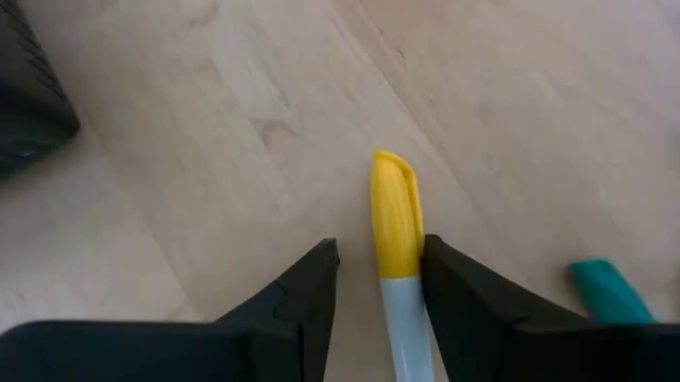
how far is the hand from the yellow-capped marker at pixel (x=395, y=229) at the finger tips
around 0.7 in

